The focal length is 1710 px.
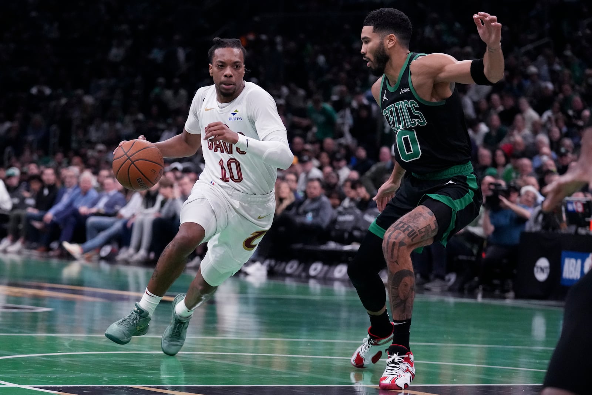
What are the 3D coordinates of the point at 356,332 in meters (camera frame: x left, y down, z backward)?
(-0.57, 1.25, -15.86)

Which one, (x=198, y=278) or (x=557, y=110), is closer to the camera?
(x=198, y=278)

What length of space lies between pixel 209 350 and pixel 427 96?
118 inches

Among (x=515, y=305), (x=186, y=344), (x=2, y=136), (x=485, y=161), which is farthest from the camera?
(x=2, y=136)

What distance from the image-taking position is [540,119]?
29717mm

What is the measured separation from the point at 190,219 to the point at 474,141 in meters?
18.7

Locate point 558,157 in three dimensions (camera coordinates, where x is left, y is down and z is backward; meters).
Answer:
(-4.04, -0.62, -26.24)

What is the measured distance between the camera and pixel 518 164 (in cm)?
2590

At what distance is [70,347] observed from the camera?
12376mm

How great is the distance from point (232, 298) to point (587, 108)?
33.7 ft

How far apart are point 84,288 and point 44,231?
14642mm

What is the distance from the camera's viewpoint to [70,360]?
11.2 meters

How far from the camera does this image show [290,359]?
12325 mm

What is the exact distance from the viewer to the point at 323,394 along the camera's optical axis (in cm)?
967

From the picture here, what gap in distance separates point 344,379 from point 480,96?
22.6 m

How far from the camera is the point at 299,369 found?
37.6 feet

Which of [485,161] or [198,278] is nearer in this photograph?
[198,278]

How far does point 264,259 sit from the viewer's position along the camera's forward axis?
2948cm

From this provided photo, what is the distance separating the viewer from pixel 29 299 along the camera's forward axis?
18506 mm

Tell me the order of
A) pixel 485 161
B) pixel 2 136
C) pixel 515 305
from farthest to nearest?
pixel 2 136 > pixel 485 161 > pixel 515 305

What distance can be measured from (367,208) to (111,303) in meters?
10.1

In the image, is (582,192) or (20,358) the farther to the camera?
(582,192)

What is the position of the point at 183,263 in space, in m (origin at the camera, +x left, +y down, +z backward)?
(0.76, 0.45, -11.58)
